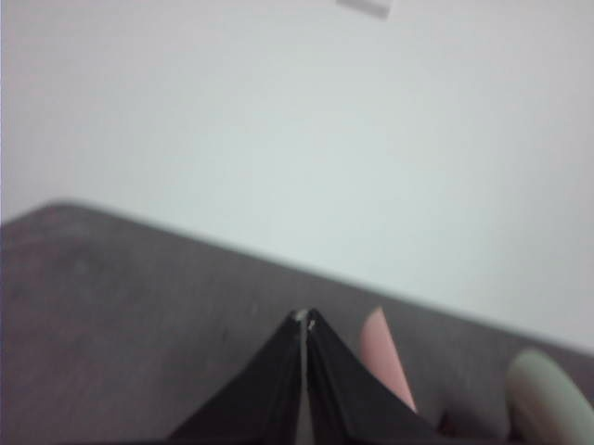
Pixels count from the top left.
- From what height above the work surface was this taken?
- The camera is at 0.315 m.
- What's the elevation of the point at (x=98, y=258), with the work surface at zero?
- Its height is 0.000 m.
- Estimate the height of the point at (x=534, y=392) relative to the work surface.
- Its height is 0.135 m.
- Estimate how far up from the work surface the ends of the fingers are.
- I'd estimate 0.252 m.
